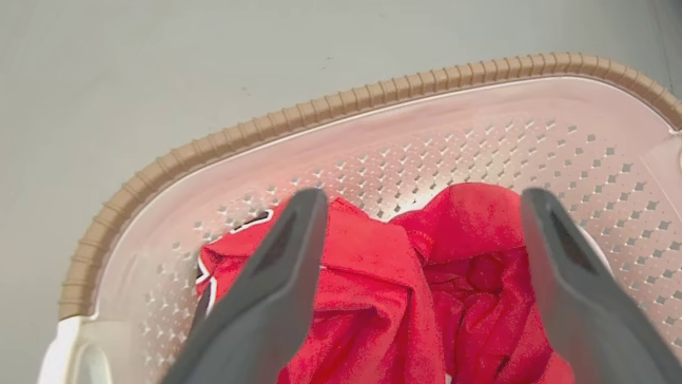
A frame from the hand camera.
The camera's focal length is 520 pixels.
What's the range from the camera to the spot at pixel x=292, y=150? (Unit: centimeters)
Depth: 24.7 centimeters.
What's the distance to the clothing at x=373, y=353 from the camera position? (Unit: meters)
It's roughly 0.237 meters from the lens.
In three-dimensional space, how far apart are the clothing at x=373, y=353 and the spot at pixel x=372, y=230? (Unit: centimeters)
~6.2 centimeters
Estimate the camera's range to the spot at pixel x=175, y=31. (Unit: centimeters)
Depth: 43.6 centimeters.
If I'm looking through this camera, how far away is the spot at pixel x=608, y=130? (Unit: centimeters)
About 25.9 centimeters from the camera.
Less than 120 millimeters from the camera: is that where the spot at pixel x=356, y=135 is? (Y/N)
N
